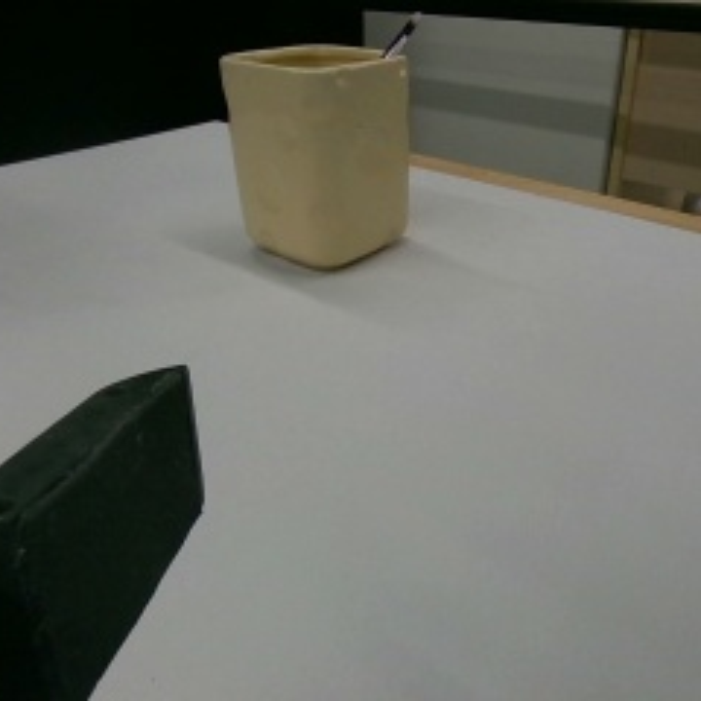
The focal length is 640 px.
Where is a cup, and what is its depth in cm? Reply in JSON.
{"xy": [316, 150], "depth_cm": 32.3}
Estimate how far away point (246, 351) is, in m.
0.292
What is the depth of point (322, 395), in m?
0.264
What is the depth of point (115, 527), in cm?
7.1
